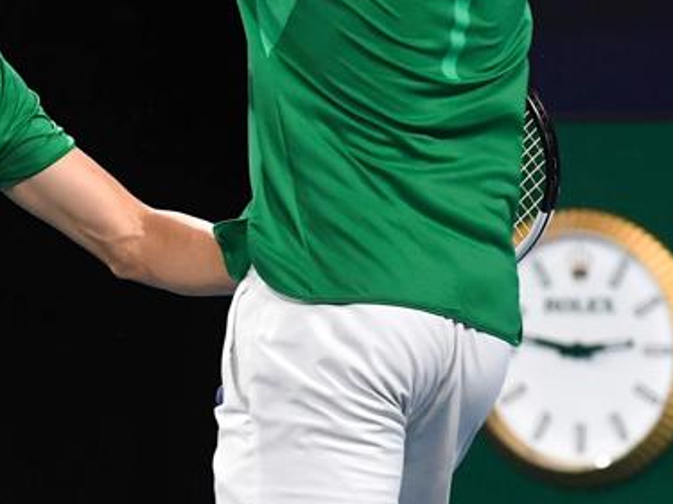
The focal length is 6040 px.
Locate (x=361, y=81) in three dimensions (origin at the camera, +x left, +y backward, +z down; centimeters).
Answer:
(-3, -696, -20)

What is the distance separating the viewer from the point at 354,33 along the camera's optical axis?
692 cm

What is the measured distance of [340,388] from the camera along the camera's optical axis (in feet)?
22.7

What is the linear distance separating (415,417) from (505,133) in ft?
1.25

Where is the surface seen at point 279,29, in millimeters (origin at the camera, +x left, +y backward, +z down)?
(67, -7004, -258)

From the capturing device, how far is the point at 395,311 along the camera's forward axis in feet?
22.9

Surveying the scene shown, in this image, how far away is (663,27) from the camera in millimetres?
18605

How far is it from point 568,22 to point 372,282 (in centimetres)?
1173

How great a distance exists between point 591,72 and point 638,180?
1.55m

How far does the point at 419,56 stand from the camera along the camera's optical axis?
6.96 m

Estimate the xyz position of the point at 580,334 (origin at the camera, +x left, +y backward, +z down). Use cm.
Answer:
(-69, -1707, 23)

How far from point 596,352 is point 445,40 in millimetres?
10119

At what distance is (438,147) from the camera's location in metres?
7.06

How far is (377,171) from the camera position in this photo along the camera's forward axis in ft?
22.9

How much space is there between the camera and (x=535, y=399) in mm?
17117

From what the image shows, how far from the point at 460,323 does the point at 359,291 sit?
204 millimetres

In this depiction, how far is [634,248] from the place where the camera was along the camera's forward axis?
673 inches

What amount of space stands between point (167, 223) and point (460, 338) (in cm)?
153
